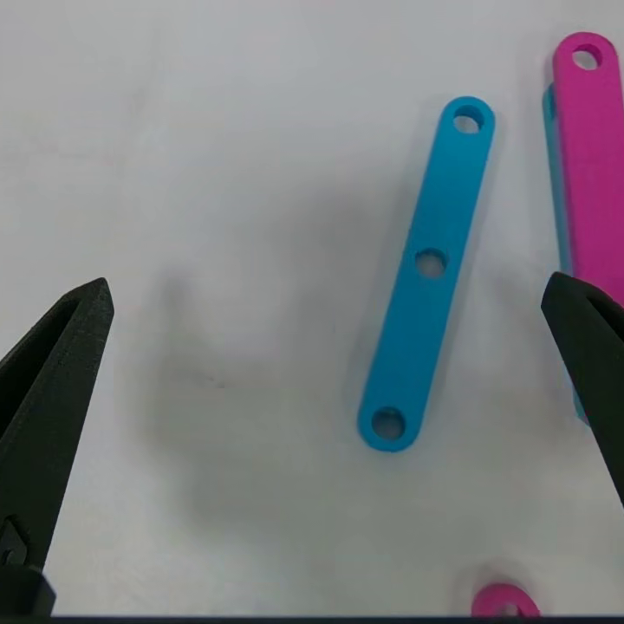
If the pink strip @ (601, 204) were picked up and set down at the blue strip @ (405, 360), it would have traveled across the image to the left.
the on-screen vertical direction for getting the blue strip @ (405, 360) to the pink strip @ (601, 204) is up
